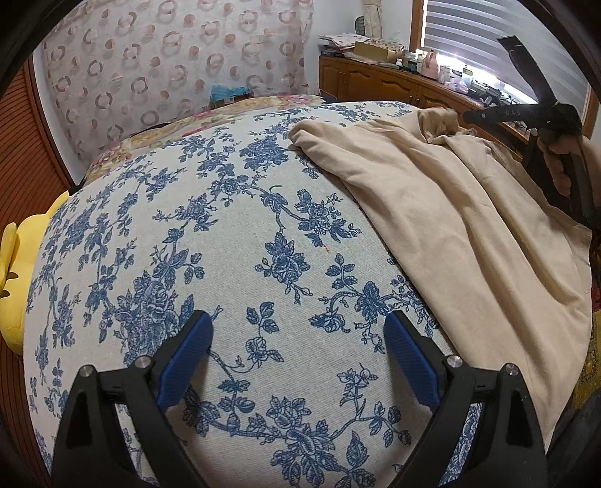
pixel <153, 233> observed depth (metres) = 0.161
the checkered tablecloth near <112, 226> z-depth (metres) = not found
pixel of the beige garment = <451, 225>
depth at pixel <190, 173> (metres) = 0.209
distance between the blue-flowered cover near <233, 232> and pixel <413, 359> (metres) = 0.136
